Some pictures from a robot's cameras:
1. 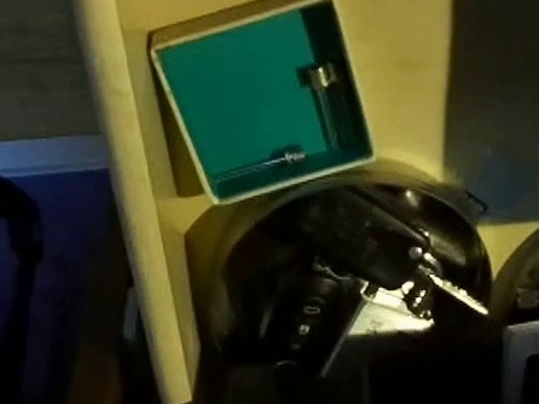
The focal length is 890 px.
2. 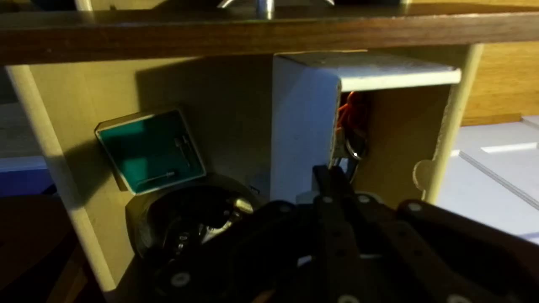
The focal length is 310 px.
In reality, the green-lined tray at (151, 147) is 73mm wide.
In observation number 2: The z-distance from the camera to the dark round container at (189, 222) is 314mm.
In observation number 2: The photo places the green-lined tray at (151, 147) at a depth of 278mm.
